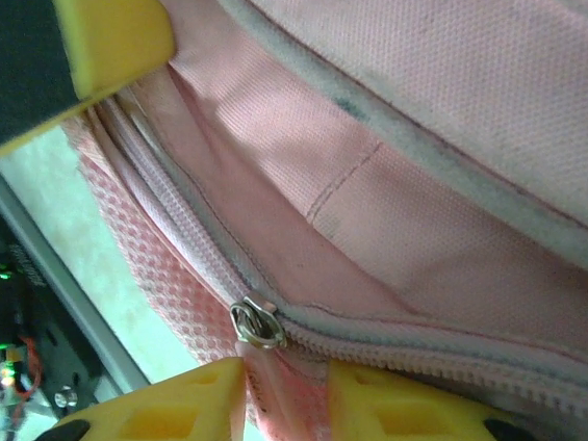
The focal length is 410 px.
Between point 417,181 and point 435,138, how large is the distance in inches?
0.48

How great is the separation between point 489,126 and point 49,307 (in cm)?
28.8

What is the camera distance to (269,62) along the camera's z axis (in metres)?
0.105

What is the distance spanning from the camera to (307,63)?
0.092 meters

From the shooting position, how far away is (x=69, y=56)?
8.6 centimetres

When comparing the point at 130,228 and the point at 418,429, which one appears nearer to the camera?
the point at 418,429

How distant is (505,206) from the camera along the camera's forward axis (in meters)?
0.077

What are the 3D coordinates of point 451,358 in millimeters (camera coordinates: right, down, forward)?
(29, 26, 76)

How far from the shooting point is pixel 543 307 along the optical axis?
0.263ft

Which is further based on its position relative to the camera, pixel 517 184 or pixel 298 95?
pixel 298 95

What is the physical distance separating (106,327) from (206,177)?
0.179 m

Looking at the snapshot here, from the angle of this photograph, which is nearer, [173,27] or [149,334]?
[173,27]

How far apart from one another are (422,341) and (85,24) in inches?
3.82

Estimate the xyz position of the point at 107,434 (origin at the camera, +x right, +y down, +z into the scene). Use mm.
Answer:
(-28, 32, 59)

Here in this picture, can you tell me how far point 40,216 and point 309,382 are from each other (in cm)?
25.0

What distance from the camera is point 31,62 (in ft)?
0.271

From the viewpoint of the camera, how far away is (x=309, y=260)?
0.103m

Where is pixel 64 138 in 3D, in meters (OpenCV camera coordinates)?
(-0.136, -0.048, 0.239)

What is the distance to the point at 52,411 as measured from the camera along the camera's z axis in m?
0.290

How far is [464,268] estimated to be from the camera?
0.087 m

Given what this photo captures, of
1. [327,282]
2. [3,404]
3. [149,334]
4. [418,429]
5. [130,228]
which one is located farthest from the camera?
[3,404]

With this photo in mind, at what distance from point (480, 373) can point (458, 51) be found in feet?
0.191

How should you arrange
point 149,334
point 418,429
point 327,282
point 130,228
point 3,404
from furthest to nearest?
point 3,404 > point 149,334 > point 130,228 > point 327,282 > point 418,429
